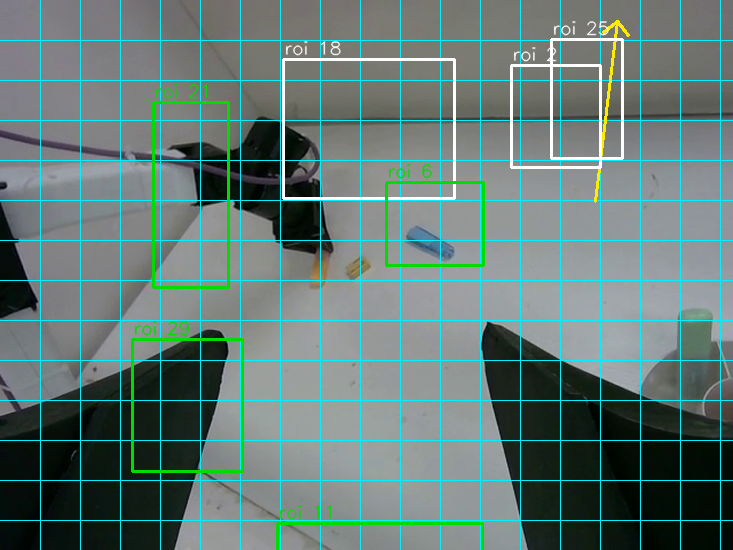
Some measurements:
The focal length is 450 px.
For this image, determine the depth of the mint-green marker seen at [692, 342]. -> 36.3cm
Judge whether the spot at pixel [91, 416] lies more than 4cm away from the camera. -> yes
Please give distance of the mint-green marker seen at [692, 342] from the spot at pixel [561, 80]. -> 49.9cm
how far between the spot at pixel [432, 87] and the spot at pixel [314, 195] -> 34.5cm
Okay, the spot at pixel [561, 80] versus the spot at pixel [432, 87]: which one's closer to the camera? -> the spot at pixel [561, 80]
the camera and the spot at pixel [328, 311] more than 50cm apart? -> yes
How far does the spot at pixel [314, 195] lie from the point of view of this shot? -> 65.6cm
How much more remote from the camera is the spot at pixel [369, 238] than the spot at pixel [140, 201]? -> 27.7cm
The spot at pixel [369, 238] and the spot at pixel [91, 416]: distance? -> 66.9cm
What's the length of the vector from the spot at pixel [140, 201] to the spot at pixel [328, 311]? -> 31.1cm
